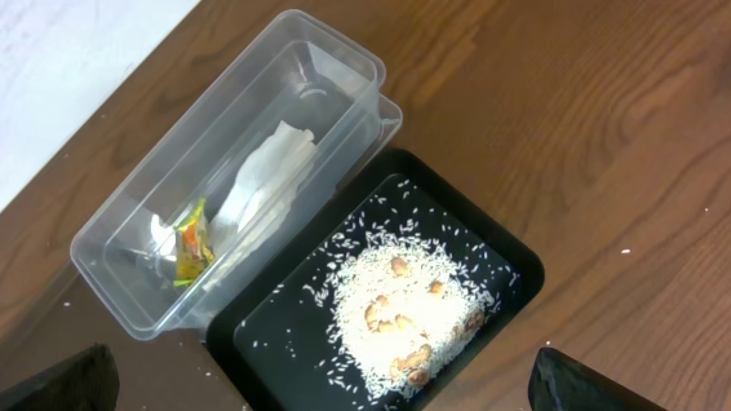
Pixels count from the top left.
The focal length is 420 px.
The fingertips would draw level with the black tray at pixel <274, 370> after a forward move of 247 millimeters.
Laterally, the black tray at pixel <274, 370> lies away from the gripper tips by 44 millimeters to the left.
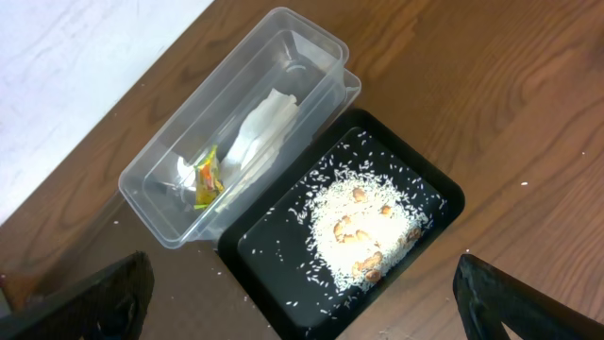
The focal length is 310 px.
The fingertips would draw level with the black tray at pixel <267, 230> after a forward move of 281 millimeters.
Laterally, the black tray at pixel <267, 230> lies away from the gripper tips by 46 millimeters to the left.
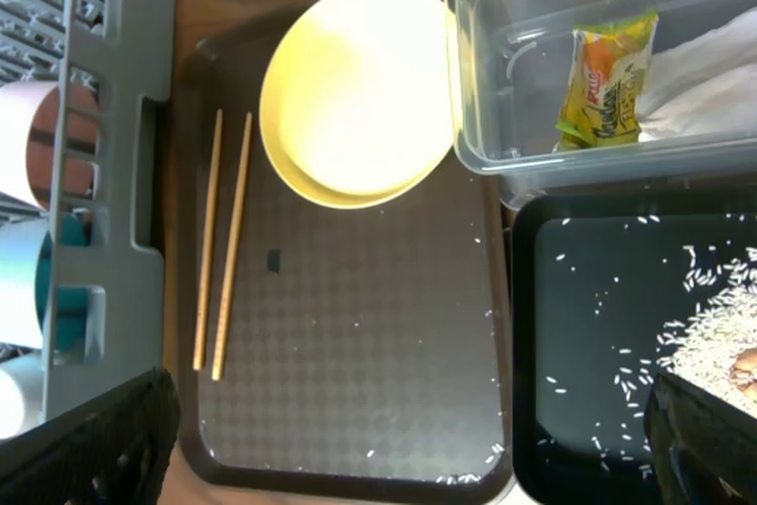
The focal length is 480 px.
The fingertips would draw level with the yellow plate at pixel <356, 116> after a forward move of 325 millimeters.
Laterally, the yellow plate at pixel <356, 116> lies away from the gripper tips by 43 millimeters to the left.
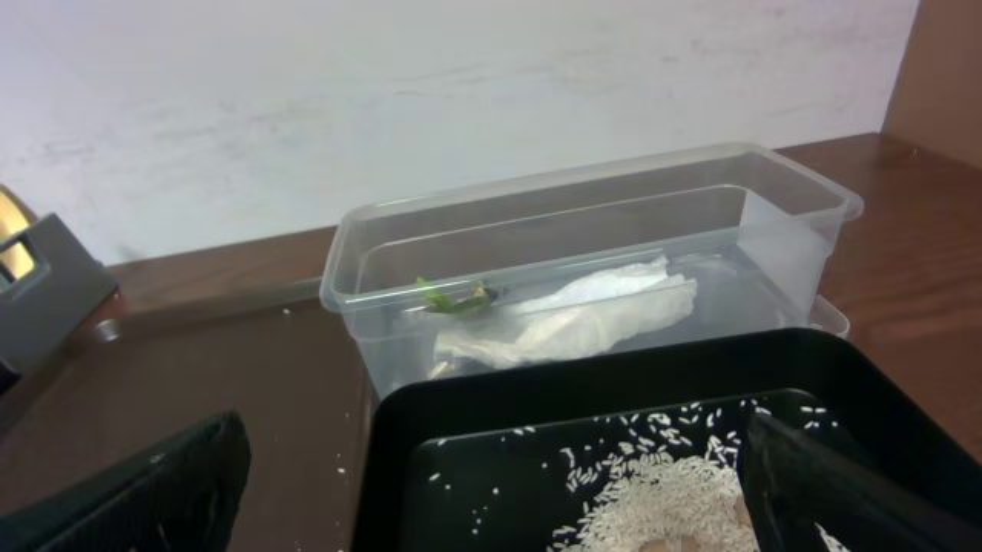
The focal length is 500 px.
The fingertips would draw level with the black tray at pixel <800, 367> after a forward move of 174 millimeters.
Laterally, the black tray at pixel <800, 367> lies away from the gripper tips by 186 millimeters to the right.
